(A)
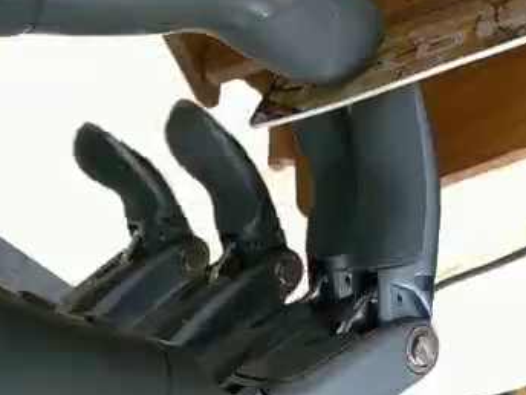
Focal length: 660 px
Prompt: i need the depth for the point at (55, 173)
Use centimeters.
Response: roughly 35.2 centimetres

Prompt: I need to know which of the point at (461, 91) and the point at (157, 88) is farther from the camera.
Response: the point at (157, 88)

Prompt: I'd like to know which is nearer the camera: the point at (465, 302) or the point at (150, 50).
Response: the point at (150, 50)

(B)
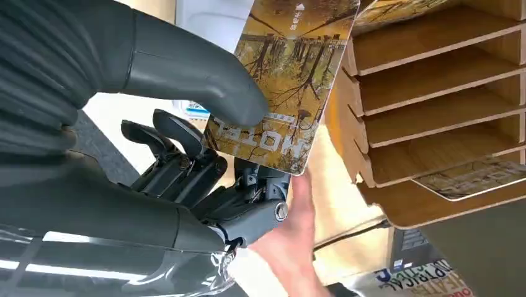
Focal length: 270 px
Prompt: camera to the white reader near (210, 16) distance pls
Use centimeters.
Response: roughly 18.6 centimetres

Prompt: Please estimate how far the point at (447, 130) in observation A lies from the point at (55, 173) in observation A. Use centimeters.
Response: roughly 24.9 centimetres

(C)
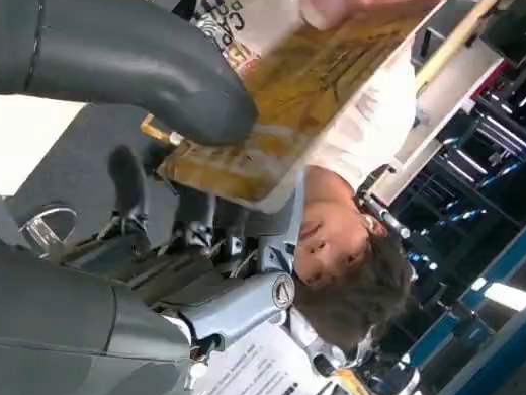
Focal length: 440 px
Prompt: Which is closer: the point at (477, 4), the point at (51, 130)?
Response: the point at (51, 130)

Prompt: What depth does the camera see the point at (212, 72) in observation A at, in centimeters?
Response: roughly 15.5 centimetres

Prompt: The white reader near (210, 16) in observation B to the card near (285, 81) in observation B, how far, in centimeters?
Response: roughly 10.1 centimetres

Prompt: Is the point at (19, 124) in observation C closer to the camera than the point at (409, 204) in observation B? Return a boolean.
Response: false

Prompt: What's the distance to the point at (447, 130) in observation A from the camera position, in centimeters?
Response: roughly 14.8 centimetres

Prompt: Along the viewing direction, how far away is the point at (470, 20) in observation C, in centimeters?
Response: roughly 221.9 centimetres

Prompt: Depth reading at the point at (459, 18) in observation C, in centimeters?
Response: roughly 222.5 centimetres

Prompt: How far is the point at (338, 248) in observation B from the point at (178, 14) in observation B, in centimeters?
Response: roughly 45.3 centimetres

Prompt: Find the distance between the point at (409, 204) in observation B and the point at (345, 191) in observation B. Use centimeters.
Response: roughly 18.2 centimetres

